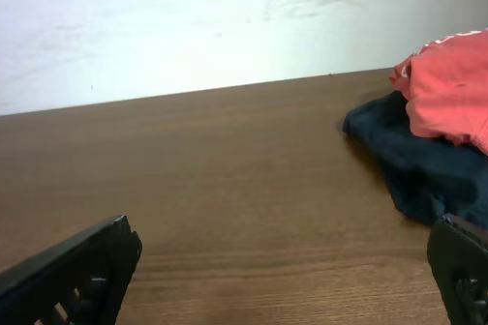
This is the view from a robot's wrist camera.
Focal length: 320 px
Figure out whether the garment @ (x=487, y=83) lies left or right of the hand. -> Right
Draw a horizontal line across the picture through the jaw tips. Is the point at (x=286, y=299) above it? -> No
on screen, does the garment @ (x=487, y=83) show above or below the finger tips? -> Above
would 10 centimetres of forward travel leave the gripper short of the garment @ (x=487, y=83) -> Yes
